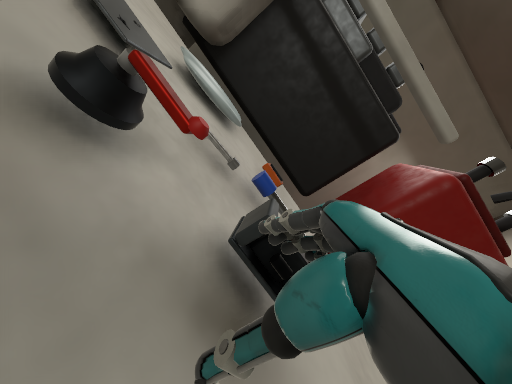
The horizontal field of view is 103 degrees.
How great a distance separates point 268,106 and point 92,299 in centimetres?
136.3

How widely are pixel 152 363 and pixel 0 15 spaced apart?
31.4 centimetres

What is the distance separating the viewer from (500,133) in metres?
2.121

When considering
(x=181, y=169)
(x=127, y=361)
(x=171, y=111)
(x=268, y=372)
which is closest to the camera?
(x=127, y=361)

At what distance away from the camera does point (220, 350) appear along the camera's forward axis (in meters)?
0.070

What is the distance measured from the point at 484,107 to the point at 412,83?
2153 millimetres

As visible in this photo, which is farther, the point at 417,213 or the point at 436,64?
the point at 436,64

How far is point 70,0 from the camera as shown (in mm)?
294

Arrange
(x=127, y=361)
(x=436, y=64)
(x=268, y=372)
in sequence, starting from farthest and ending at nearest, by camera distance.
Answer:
(x=436, y=64)
(x=268, y=372)
(x=127, y=361)

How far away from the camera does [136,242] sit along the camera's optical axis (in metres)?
0.165

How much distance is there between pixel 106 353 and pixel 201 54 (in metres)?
2.867

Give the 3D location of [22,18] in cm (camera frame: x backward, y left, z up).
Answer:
(-19.8, 22.9, 17.0)

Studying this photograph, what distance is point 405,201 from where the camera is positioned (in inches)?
43.71

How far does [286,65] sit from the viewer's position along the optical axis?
1.245 m

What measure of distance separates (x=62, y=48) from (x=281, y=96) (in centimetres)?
122.3

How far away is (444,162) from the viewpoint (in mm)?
2266

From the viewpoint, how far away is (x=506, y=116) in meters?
1.985

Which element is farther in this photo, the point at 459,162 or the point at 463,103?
the point at 459,162

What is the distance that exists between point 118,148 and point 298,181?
1287 mm

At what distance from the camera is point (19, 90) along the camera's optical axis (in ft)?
0.508

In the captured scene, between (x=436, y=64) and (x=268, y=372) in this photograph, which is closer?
(x=268, y=372)

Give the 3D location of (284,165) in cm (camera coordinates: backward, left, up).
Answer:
(-140.8, -19.9, 18.5)

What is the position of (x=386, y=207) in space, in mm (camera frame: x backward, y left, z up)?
(-1147, -740, -88)
